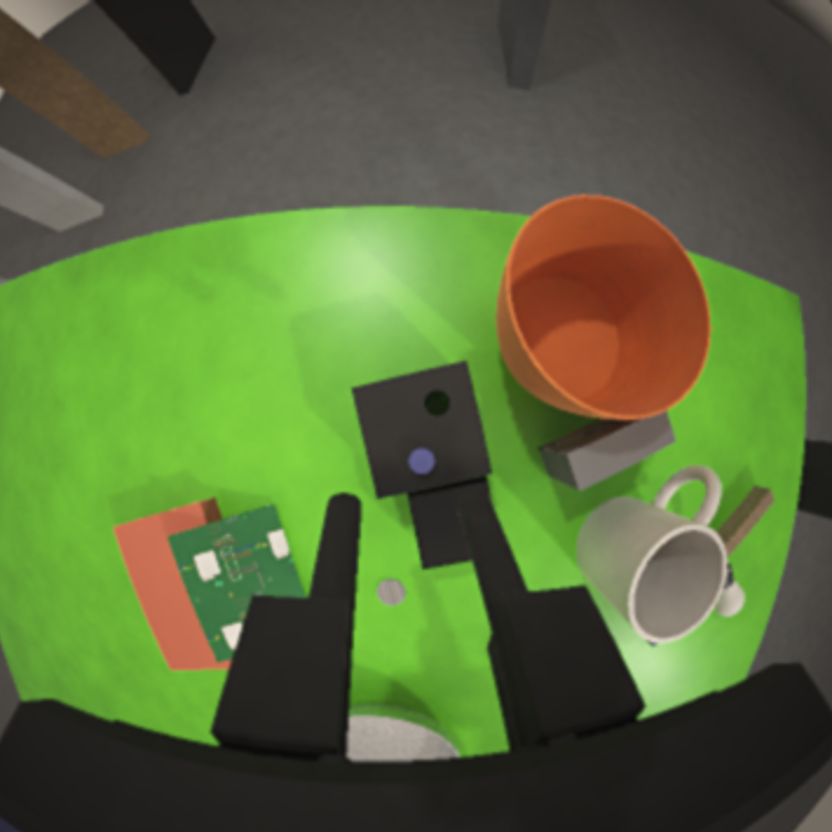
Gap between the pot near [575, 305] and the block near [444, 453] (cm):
2 centimetres
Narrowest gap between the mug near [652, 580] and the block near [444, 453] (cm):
9 centimetres
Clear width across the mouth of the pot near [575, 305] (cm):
11 centimetres
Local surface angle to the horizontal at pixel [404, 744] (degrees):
0 degrees
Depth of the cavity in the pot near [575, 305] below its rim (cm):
9 centimetres
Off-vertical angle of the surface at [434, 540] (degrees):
90 degrees
